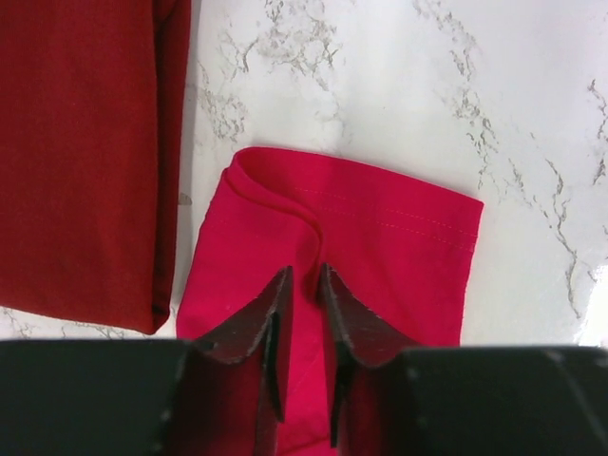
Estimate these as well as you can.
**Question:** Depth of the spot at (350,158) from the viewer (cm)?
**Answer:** 16 centimetres.

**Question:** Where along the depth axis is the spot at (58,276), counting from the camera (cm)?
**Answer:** 15 centimetres.

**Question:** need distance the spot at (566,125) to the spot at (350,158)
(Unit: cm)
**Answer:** 9 centimetres.

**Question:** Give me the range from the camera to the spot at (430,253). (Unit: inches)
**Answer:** 6 inches.

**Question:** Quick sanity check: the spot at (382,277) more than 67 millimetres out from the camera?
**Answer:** Yes.

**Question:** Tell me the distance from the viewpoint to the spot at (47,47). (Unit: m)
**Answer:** 0.14 metres.

